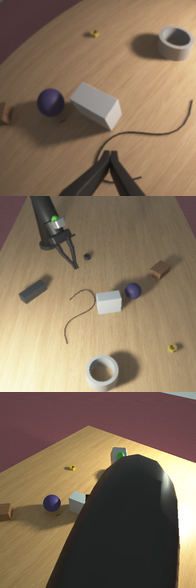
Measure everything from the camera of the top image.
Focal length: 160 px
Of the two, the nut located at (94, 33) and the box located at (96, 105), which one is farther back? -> The nut is deeper.
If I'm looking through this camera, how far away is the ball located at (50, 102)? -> Around 33.4 centimetres.
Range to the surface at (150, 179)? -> Somewhere near 27.0 centimetres.
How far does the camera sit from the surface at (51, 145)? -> I'd say 35.1 centimetres.
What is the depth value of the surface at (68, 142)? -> It's roughly 34.6 centimetres from the lens.
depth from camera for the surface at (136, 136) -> About 31.7 centimetres.
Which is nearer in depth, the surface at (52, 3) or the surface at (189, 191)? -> The surface at (189, 191) is nearer the lens.
